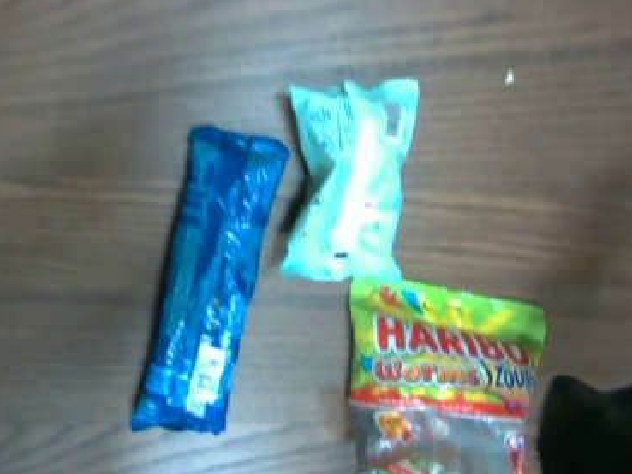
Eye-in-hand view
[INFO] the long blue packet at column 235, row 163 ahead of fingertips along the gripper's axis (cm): 24
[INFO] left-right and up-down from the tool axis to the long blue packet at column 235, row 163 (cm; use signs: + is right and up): [-1, -5]
